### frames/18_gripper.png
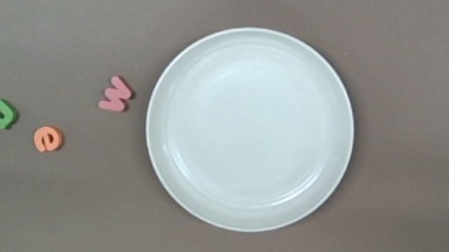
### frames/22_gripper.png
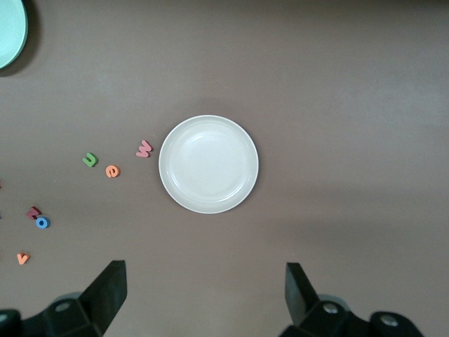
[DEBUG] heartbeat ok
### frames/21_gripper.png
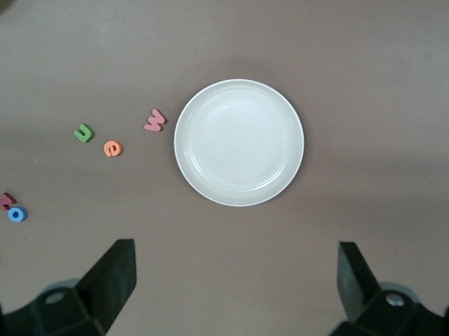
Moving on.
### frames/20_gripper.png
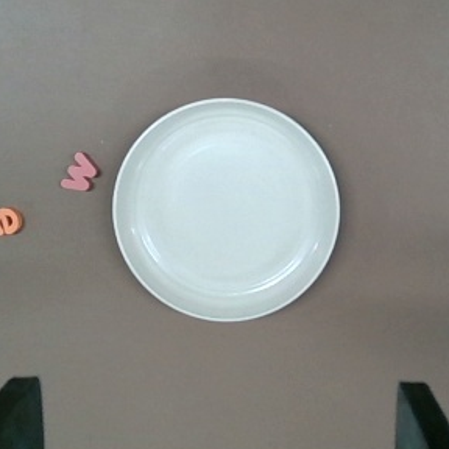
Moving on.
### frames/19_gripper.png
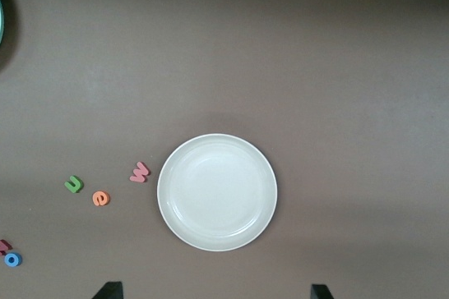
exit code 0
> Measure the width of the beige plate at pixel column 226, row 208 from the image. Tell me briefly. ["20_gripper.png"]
My estimate is 0.203 m.
